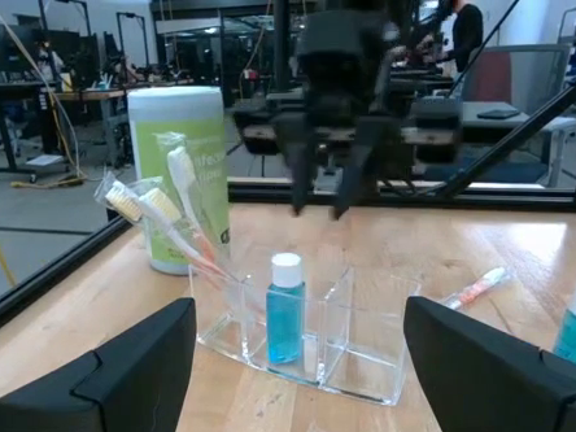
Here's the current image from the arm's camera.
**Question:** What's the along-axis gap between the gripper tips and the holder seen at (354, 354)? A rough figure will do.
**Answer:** 22 cm.

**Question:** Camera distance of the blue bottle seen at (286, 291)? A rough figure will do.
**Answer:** 34 cm.

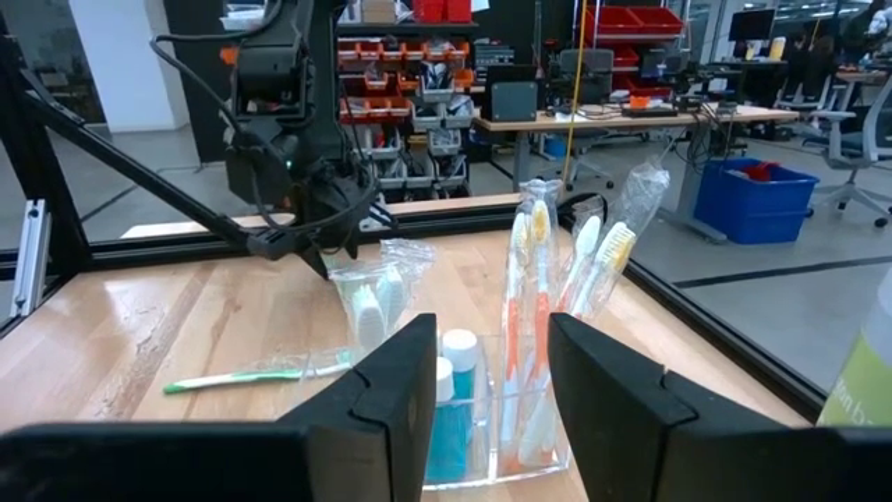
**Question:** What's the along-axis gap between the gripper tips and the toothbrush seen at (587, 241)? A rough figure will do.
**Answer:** 21 cm.

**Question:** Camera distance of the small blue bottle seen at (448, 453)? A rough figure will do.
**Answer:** 30 cm.

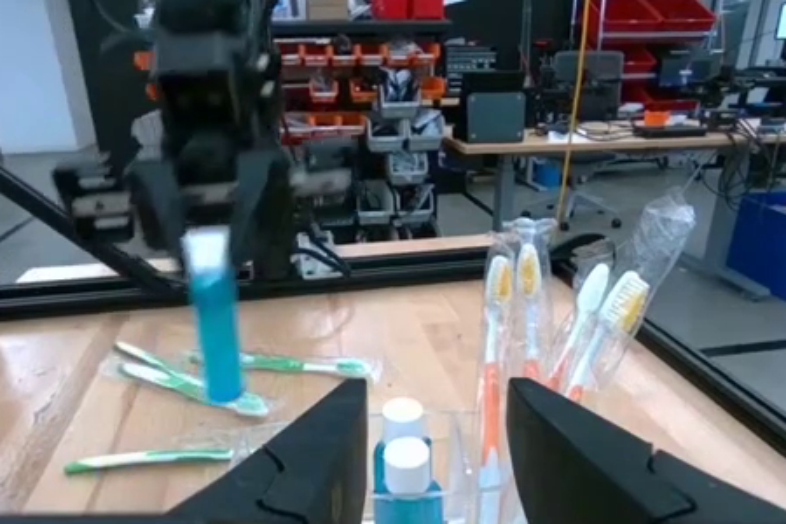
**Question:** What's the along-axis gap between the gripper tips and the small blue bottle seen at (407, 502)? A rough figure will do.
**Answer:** 13 cm.

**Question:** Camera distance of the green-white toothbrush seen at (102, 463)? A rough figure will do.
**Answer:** 41 cm.

